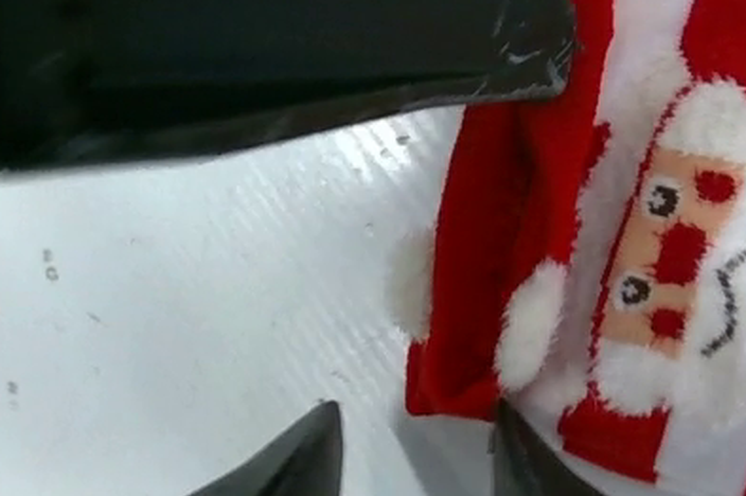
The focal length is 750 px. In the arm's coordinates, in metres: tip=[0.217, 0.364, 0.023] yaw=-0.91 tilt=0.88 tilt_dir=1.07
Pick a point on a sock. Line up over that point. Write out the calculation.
Sock: pixel (739, 262)
Going straight down, the gripper lands at: (434, 417)
Gap right in the picture ~ 0.059 m
Gap up in the picture ~ 0.032 m
Picture right, in the arm's axes = (cos(yaw), sin(yaw)) = (cos(-0.91), sin(-0.91)) = (0.614, -0.790)
Picture up, in the arm's axes = (-sin(yaw), cos(yaw)) = (0.790, 0.614)
Move = gap right * picture right + gap up * picture up = 0.059 * (0.614, -0.790) + 0.032 * (0.790, 0.614) = (0.062, -0.027) m
Goal = tip + move = (0.217, 0.364) + (0.062, -0.027) = (0.279, 0.337) m
Distance to move = sqrt(0.062**2 + (-0.027)**2) = 0.068 m
Lined up to begin with (within 0.02 m)? 0.068 >= 0.02, so no
